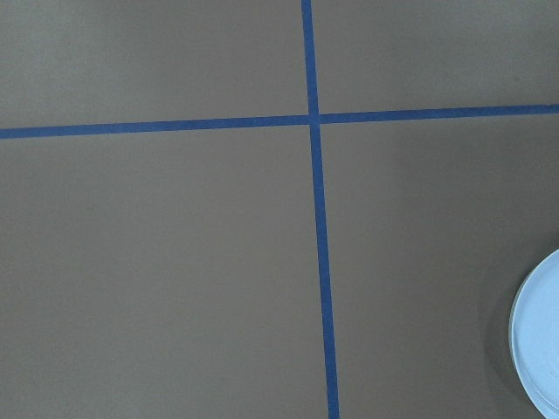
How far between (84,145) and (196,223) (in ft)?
0.443

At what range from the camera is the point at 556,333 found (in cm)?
37.6

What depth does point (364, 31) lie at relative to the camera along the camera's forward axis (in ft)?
1.348

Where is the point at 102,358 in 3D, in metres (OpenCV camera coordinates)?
(-0.164, 0.136, 0.375)

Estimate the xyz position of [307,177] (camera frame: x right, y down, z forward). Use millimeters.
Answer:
(28, -33, 395)

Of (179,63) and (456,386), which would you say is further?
(179,63)

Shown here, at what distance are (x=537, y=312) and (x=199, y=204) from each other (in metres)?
0.334

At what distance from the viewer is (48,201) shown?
39.0 centimetres

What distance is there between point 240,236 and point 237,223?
0.013 metres

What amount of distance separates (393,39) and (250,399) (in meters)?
0.377

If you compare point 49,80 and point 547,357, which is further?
point 49,80

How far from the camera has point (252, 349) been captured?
377 mm

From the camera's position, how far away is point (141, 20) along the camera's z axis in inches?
16.15

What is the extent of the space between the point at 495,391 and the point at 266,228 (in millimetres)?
261

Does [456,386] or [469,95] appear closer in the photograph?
[456,386]

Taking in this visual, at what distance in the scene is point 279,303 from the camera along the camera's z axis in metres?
0.382

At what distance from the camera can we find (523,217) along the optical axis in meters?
0.392

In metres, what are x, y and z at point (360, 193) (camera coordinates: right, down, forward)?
(0.078, -0.017, 0.393)

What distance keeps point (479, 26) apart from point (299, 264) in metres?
0.304

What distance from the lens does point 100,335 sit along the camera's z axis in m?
0.377

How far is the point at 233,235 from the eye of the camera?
0.388 metres
